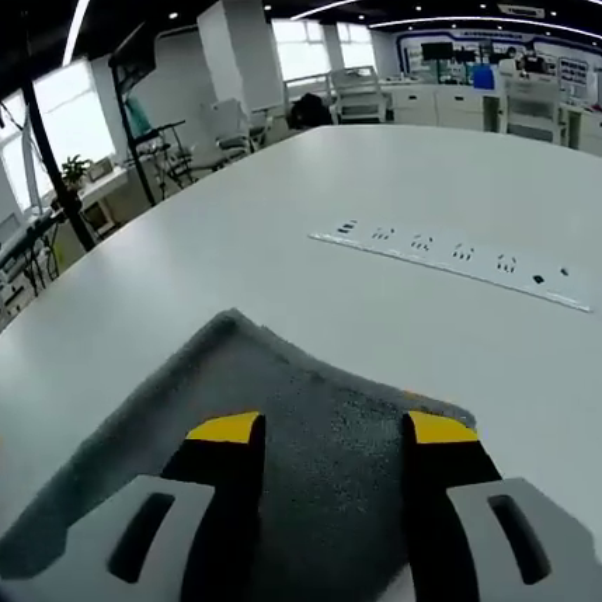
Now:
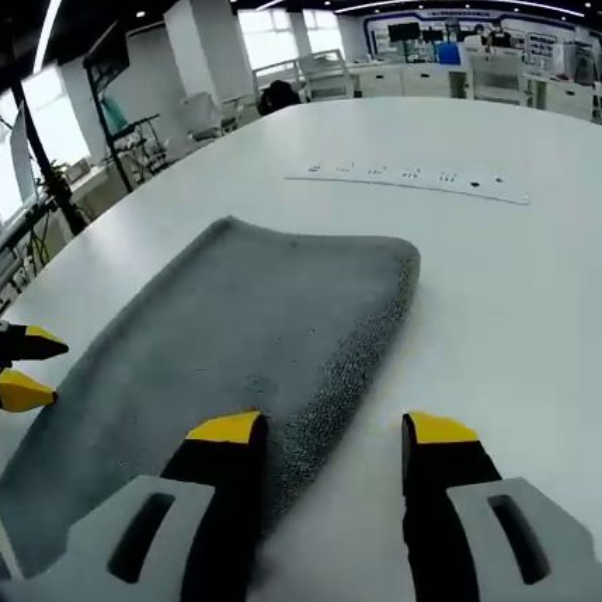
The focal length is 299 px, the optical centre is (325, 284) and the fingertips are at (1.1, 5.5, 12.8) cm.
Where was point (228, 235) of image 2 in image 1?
[232, 340]
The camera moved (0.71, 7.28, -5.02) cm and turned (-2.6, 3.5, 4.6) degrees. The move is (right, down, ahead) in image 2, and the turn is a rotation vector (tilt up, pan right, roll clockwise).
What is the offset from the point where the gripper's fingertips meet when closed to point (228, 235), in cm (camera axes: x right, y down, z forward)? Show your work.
Match in image 1: (232, 340)
Lens distortion: small
Without the rotation = (232, 340) rotated by (2.6, -3.5, -4.6) degrees = (217, 335)
Shift in y = 335 − 235 = 100 px
Pixels from centre = 335 − 284 = 51 px
Depth = (focal length × move down − pixels from centre × move ahead) / shift = (299 × 7.28 − 51 × (-5.02)) / 100 = (2176.72 − (-256.02)) / 100 = 2432.74 / 100 = 24.3 cm
Right of the camera ≈ -8.3 cm
Down from the camera ≈ -4.3 cm
From the fingertips = (right, down, depth) − fingertips = (-8.3, -4.3, 24.3) − (1.1, 5.5, 12.8) = (-9.4, -9.8, 11.5) cm
Is that point where the fingertips would close? no
